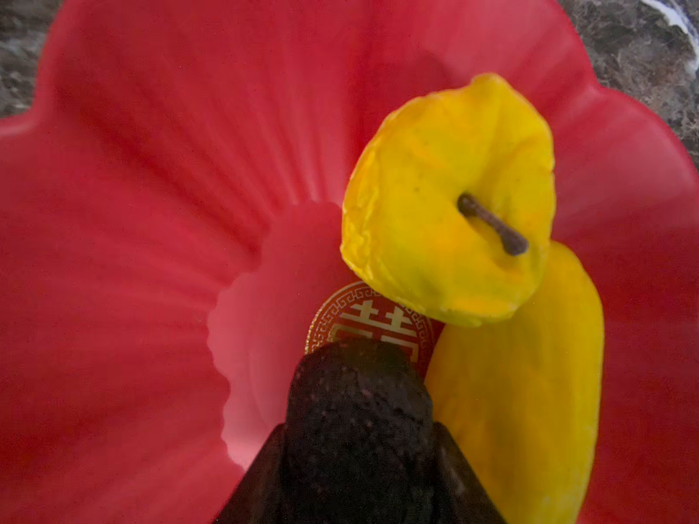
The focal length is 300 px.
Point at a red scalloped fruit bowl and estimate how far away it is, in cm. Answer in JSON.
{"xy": [142, 268], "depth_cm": 9.7}
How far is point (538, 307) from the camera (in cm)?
8.9
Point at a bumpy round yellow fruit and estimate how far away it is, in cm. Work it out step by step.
Position in the image: (468, 139)
Edges: (350, 180), (554, 212)
Size in pixels = sqrt((554 - 350)^2 + (212 - 180)^2) = 206 px
Physical size: about 5.5 cm
Distance = focal length * physical size / size in pixels = 300 * 5.5 / 206 = 8.0 cm
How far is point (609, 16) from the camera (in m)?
0.165
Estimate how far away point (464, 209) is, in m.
0.075
